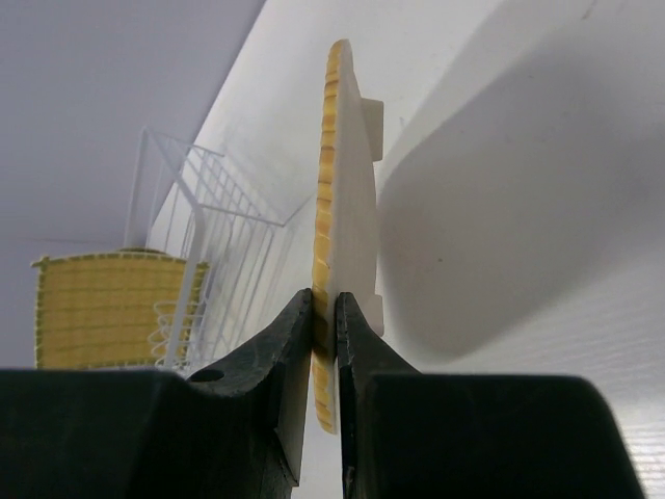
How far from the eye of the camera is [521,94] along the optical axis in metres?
0.255

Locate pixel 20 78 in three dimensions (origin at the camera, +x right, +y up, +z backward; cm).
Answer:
(-45.2, 23.9, -56.9)

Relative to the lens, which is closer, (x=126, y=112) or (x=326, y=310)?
(x=326, y=310)

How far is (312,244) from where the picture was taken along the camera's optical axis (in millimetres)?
439

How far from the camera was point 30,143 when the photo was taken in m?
0.679

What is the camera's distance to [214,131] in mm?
680

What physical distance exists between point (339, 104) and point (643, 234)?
16.6 centimetres

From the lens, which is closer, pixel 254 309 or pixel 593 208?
pixel 593 208

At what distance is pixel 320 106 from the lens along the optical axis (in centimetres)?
43.2

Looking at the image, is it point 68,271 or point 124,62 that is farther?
point 124,62

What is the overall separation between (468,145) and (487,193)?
39 millimetres

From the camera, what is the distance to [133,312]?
1.958ft

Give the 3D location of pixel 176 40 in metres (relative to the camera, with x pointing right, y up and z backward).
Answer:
(-0.233, 0.294, -0.571)

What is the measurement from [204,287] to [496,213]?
20.45 inches

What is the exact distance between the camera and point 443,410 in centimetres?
3.1

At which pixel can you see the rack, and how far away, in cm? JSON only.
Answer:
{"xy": [213, 234], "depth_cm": 66.6}

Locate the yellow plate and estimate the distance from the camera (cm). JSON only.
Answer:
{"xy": [104, 307], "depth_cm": 57.2}

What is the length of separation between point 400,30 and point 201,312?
54.2 centimetres

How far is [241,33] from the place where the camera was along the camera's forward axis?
22.98 inches
